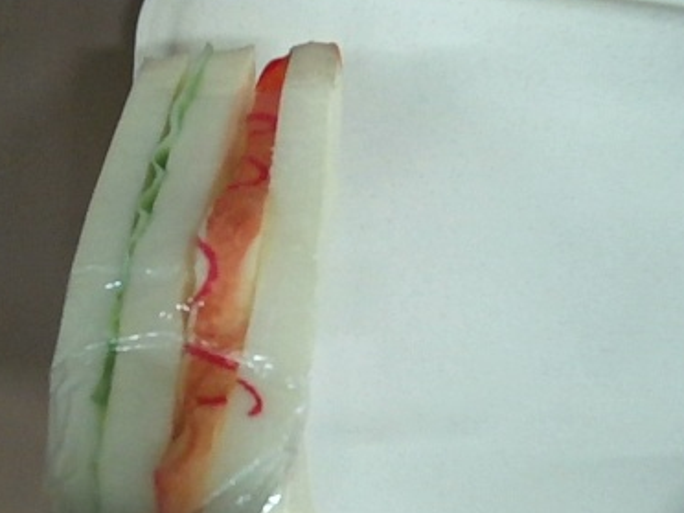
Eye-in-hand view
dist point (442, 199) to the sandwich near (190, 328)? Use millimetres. Around 142 millimetres.
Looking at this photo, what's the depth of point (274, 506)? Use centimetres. Around 12.8 centimetres.
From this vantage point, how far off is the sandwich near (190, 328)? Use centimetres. Around 12.8 centimetres.
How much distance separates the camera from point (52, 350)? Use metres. Around 0.254 metres.
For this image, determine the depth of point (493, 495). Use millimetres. Around 309 millimetres.
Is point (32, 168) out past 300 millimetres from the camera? No.
